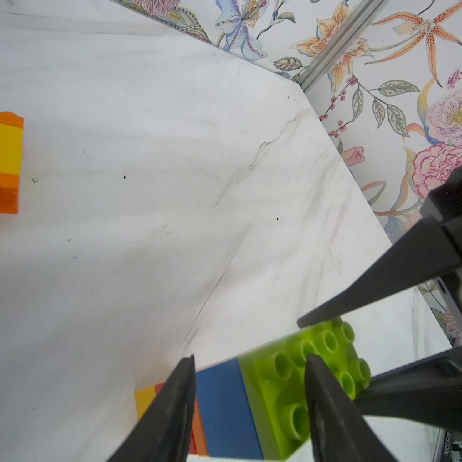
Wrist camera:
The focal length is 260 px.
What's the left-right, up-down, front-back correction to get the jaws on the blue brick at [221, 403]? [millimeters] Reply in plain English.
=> To get to the blue brick at [221, 403]: 12 mm left, 16 mm down and 1 mm back.
